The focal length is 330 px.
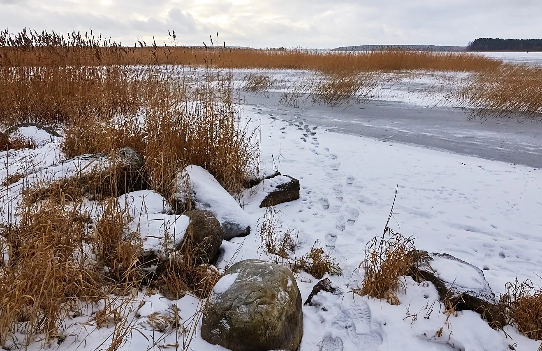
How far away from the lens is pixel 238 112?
441cm

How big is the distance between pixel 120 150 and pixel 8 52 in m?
5.35

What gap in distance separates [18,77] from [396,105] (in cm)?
890

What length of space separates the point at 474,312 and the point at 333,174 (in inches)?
109

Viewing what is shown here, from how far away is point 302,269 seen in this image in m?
2.66

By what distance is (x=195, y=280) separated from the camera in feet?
7.55

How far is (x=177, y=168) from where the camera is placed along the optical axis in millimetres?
3314

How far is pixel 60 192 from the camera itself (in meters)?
2.46

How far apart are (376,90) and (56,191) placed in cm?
1108

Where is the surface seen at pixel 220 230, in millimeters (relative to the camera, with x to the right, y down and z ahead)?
(-382, 422, 2643)

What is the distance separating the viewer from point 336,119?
796 cm

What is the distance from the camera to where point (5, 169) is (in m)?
3.54

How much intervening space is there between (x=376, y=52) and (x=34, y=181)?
58.8 feet

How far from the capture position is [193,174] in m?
3.36

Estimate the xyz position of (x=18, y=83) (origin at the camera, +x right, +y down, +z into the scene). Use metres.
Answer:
(-4.47, -1.65, 6.22)

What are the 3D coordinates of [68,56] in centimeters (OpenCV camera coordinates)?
(-394, -235, 672)

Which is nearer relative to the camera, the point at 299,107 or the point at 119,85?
the point at 119,85

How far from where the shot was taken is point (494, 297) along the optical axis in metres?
2.16

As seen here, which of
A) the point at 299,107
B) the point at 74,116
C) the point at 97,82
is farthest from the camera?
the point at 299,107

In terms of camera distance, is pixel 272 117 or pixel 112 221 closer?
pixel 112 221

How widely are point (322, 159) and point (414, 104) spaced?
5.83 m

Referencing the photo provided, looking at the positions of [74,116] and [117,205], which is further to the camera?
[74,116]

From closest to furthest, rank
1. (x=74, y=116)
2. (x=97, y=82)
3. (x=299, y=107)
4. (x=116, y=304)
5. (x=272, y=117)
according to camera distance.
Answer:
(x=116, y=304)
(x=74, y=116)
(x=97, y=82)
(x=272, y=117)
(x=299, y=107)
